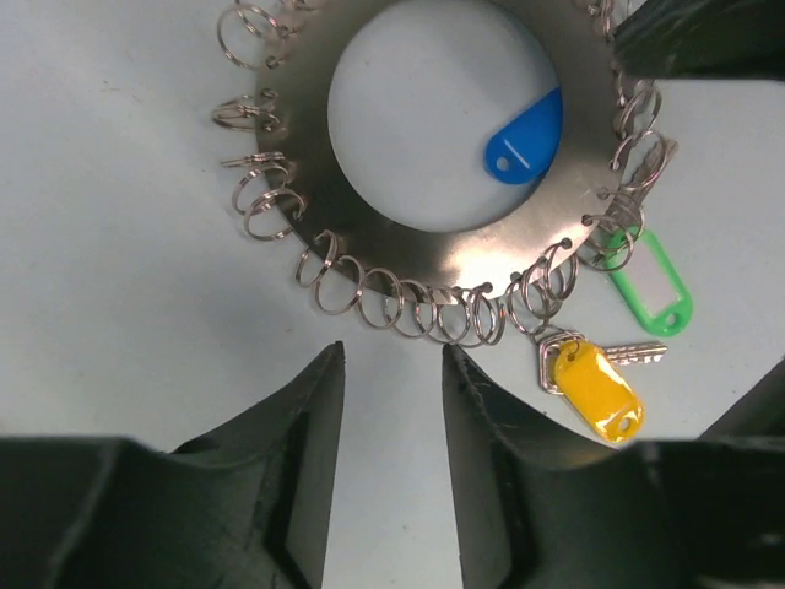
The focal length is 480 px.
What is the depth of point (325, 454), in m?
0.111
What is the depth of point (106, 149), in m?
0.174
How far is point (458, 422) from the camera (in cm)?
11.3
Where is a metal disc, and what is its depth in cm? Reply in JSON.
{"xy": [472, 258], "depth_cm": 18.5}
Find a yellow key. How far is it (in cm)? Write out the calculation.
Position in the image: (586, 379)
Opposite edges: (576, 407), (619, 374)
Span in the image = √((619 - 576)² + (407 - 374)²) = 54 px
True span ≈ 2.2 cm
Depth = focal length × true span / span in the image = 480 × 2.2 / 54 = 19.6 cm
